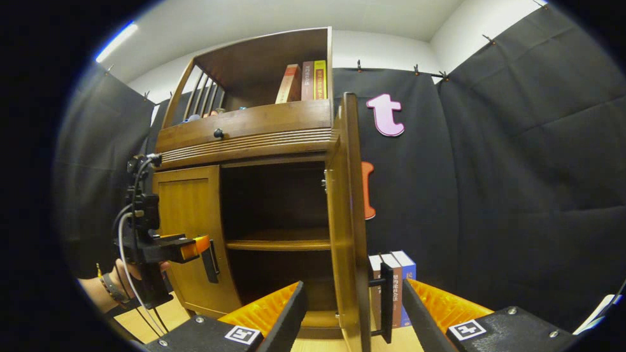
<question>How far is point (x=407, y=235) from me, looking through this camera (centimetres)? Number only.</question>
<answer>93.5</answer>
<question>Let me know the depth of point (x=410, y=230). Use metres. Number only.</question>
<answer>0.936</answer>
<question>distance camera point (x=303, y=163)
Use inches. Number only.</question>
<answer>20.8</answer>
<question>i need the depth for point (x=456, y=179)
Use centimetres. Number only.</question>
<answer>92.7</answer>
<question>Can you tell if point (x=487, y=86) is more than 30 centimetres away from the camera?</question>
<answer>yes</answer>
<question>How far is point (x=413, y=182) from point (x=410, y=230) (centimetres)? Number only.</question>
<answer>28.9</answer>
